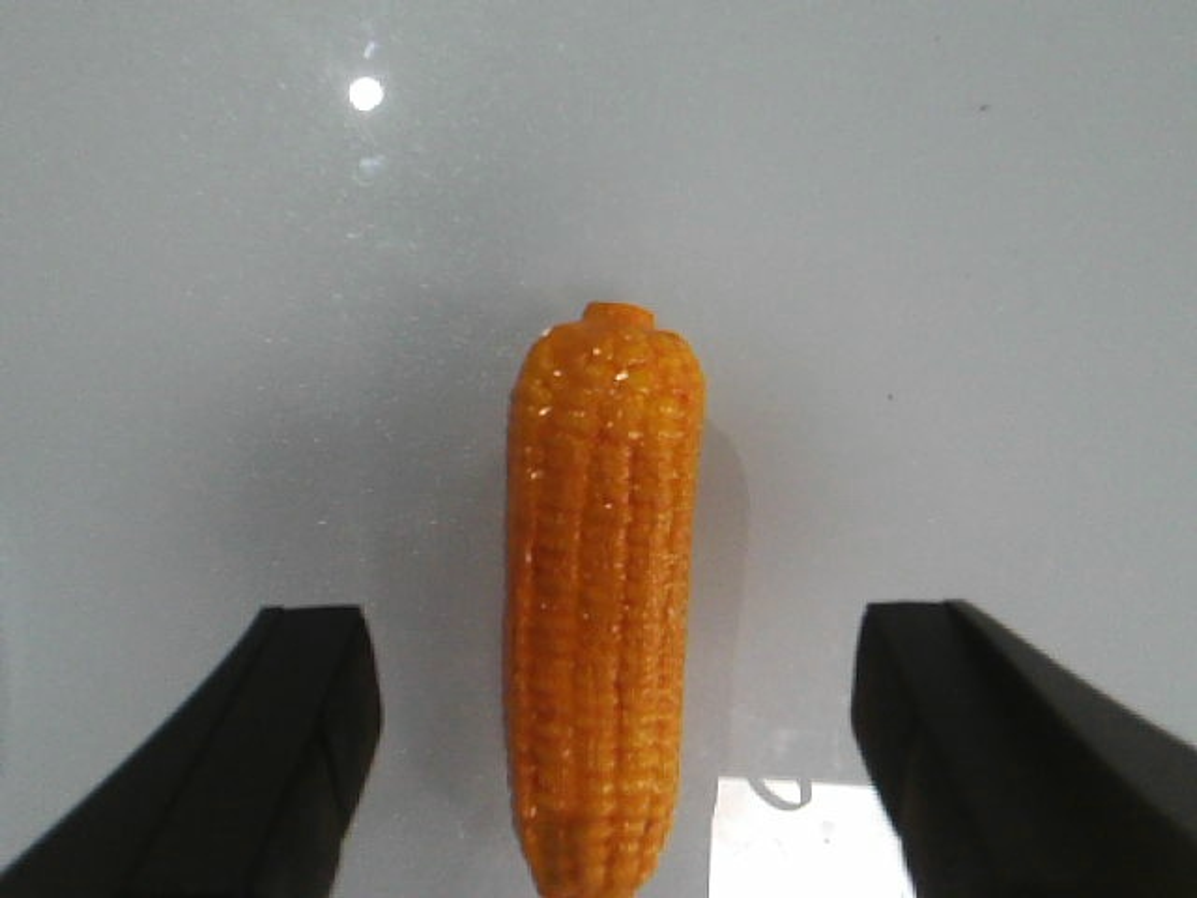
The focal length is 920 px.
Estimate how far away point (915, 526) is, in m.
0.236
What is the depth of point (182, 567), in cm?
24.0
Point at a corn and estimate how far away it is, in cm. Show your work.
Location: (605, 431)
Edges: (510, 599), (687, 602)
Size in pixels = sqrt((687 - 510)**2 + (602 - 599)**2) = 177 px
True size ~ 3.9 cm
Depth = focal length * true size / size in pixels = 920 * 3.9 / 177 = 20.3 cm
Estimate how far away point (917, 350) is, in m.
0.242
